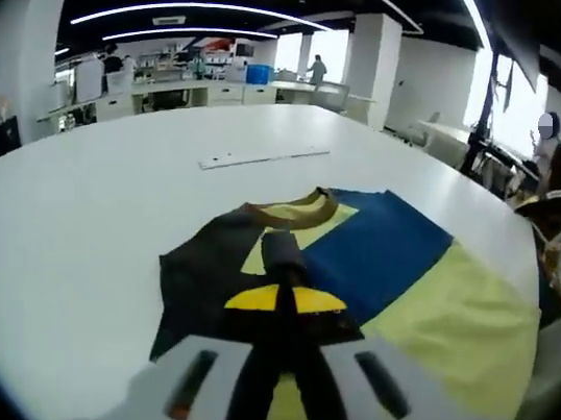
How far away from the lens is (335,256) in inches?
8.74

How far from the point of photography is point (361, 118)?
11.084ft

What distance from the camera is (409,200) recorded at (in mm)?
352

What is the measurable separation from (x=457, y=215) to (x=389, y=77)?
4460 millimetres

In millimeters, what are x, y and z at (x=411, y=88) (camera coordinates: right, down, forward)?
(2831, -2582, 3594)

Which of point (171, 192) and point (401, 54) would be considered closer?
point (171, 192)

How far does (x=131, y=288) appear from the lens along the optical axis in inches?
6.34

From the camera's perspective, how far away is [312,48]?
191.12 inches

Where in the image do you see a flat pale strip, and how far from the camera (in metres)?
(263,157), 0.422 metres

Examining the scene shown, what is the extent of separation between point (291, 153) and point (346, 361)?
1.435 ft

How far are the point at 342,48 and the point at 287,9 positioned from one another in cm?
170.0

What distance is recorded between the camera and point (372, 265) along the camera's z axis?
0.713 ft

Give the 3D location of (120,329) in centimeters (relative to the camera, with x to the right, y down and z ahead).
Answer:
(-13.0, 10.1, 12.5)

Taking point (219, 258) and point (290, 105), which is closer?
point (219, 258)

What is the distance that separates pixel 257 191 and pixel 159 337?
0.24 metres

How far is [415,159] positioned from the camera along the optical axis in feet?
1.85

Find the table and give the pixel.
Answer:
(65, 231)

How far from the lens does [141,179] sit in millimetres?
315

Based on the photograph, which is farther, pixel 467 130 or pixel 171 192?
pixel 467 130

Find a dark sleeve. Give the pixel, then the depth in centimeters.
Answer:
(190, 275), 18.1 centimeters
